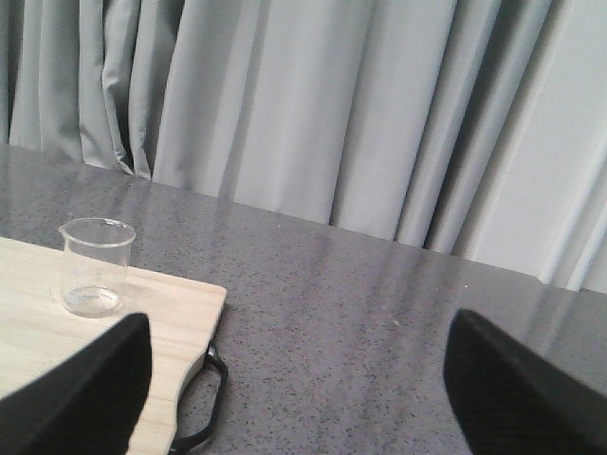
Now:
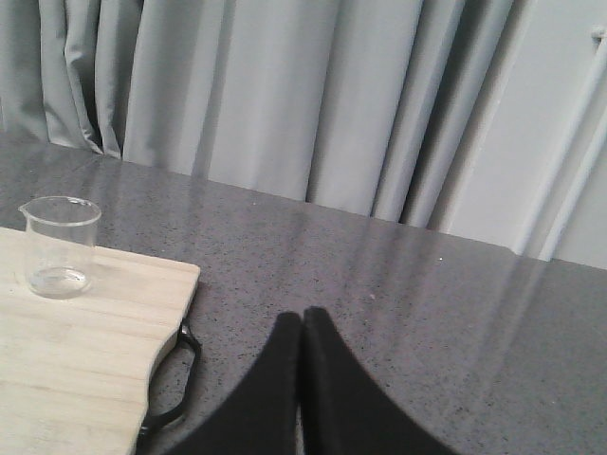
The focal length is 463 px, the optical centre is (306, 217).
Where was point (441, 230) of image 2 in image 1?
[466, 257]
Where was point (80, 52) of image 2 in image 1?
[116, 78]
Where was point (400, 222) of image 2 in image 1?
[424, 247]
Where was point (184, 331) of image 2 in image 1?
[211, 353]
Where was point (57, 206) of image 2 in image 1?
[94, 227]
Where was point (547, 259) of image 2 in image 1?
[576, 289]
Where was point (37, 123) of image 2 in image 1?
[72, 145]
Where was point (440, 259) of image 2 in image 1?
[465, 286]
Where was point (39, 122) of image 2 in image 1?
[74, 144]
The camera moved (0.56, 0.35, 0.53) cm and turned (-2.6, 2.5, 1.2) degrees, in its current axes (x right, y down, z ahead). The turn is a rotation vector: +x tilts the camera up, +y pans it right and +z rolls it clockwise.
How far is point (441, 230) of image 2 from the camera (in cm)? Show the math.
Same point in image 1: (466, 257)
Lens distortion: small
With the camera's turn undone = (466, 257) rotated by (2.6, -2.5, -1.2) degrees = (444, 232)
Parallax in x = 444 - 441 = 3 px, too small to triangulate
Depth by eye ≈ 78.0 cm
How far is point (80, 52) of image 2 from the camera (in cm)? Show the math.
Same point in image 1: (116, 78)
Lens distortion: small
With the camera's turn undone = (116, 78) rotated by (2.6, -2.5, -1.2) degrees = (86, 56)
Parallax in x = 86 - 80 = 6 px, too small to triangulate
Depth by eye ≈ 65.0 cm
